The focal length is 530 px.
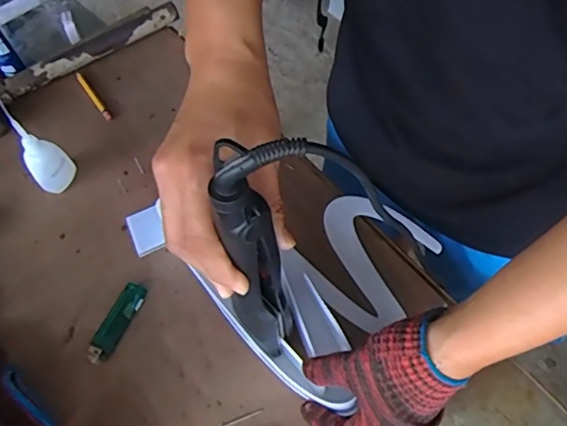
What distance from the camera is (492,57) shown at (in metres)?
0.295

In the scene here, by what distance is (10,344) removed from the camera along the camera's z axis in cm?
54.6

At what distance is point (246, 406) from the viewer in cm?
50.3

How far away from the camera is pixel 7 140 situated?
682mm

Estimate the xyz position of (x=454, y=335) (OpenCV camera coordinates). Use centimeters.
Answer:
(12.1, 8.6, 37.6)

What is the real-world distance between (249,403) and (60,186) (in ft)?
1.094

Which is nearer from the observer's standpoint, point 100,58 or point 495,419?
point 495,419

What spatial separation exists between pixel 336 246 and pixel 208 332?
0.155 meters

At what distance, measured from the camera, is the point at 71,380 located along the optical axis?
1.731 feet

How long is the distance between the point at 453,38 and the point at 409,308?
1.013 feet

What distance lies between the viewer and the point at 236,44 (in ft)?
1.150

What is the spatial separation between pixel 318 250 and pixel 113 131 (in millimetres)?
312

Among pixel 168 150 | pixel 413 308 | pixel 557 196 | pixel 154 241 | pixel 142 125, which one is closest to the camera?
pixel 168 150

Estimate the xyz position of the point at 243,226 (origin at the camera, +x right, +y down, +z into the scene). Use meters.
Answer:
(-0.023, 0.008, 0.314)

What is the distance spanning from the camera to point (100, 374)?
53.0 cm

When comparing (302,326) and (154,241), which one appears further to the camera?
(154,241)

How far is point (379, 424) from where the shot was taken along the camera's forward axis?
0.412m

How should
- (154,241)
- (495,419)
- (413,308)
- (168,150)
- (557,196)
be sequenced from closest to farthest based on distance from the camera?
(168,150) < (557,196) < (495,419) < (413,308) < (154,241)

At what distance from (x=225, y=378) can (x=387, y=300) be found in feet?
0.568

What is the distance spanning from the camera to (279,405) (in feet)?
1.646

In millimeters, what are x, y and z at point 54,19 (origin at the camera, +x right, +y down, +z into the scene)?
(-338, -288, 805)

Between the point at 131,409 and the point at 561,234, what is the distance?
0.397m

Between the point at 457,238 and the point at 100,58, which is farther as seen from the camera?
the point at 100,58
